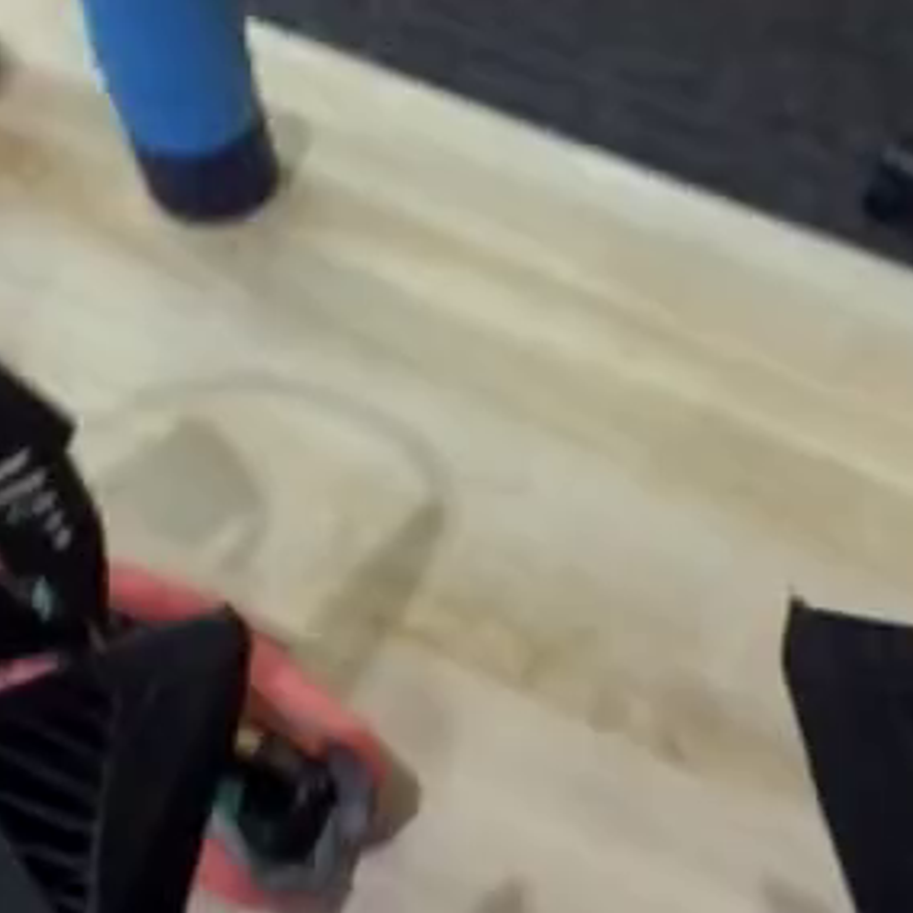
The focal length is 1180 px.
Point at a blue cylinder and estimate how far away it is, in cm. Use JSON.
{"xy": [207, 91], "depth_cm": 57.3}
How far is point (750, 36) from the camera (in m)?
1.885
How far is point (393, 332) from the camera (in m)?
0.628
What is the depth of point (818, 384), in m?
0.622
